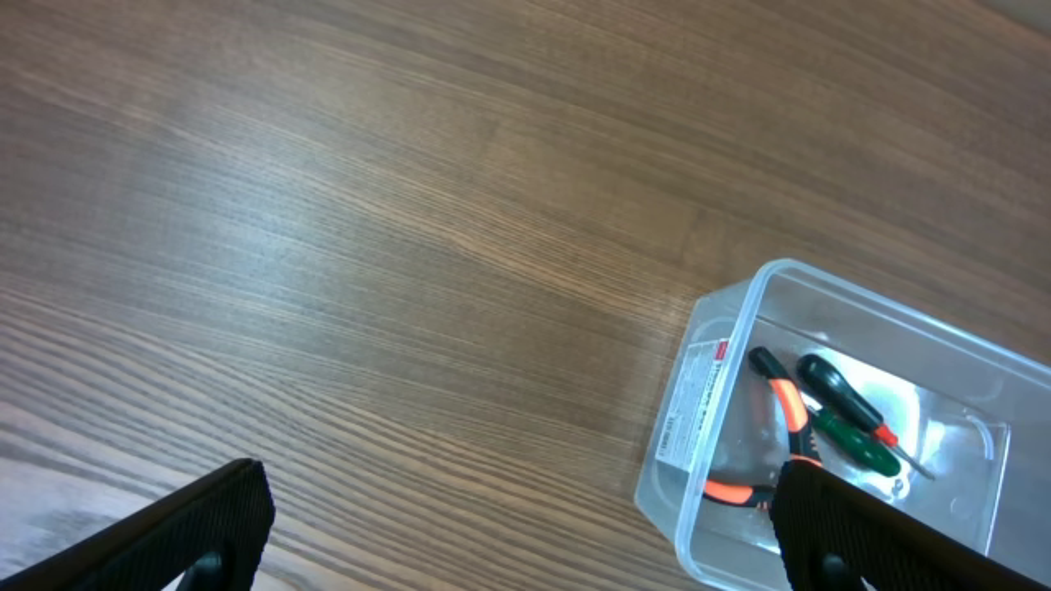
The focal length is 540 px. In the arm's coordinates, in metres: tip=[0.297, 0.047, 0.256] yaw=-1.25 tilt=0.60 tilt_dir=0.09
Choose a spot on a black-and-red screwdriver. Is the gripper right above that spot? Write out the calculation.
Black-and-red screwdriver: at (823, 378)
Spot straight below the gripper: (461, 397)
Offset right in the image ≈ 0.259 m
Offset up in the image ≈ 0.015 m
Image right, in the arm's axes = (cos(yaw), sin(yaw)) = (cos(-1.25), sin(-1.25)) = (0.315, -0.949)
Image up, in the arm's axes = (-sin(yaw), cos(yaw)) = (0.949, 0.315)
Move = offset right × image right + offset up × image up = 0.259 × (0.315, -0.949) + 0.015 × (0.949, 0.315) = (0.096, -0.241) m
Goal = tip + move = (0.297, 0.047) + (0.096, -0.241) = (0.393, -0.194) m
Distance to move = √(0.096² + (-0.241)²) = 0.259 m
Lined up (within 0.02 m)? 0.259 ≥ 0.02, so no
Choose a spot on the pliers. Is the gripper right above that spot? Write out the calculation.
Pliers: at (739, 494)
Spot straight below the gripper: (461, 397)
Offset right in the image ≈ 0.190 m
Offset up in the image ≈ -0.064 m
Image right, in the arm's axes = (cos(yaw), sin(yaw)) = (cos(-1.25), sin(-1.25)) = (0.315, -0.949)
Image up, in the arm's axes = (-sin(yaw), cos(yaw)) = (0.949, 0.315)
Move = offset right × image right + offset up × image up = 0.190 × (0.315, -0.949) + (-0.064) × (0.949, 0.315) = (-0.001, -0.200) m
Goal = tip + move = (0.297, 0.047) + (-0.001, -0.200) = (0.296, -0.153) m
Distance to move = √((-0.001)² + (-0.200)²) = 0.200 m
Lined up (within 0.02 m)? 0.200 ≥ 0.02, so no
